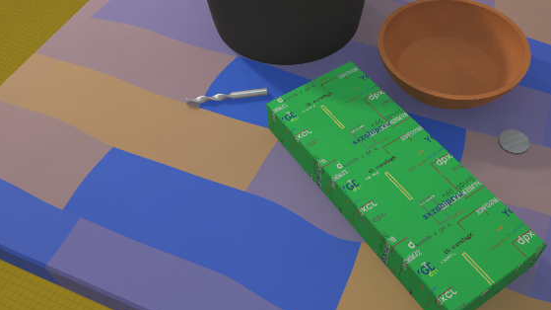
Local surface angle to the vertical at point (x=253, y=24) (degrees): 3
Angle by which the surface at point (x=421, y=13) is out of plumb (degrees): 24
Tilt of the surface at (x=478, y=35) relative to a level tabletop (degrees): 53
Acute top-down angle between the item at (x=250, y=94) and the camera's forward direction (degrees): 87
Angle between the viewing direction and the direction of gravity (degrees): 38
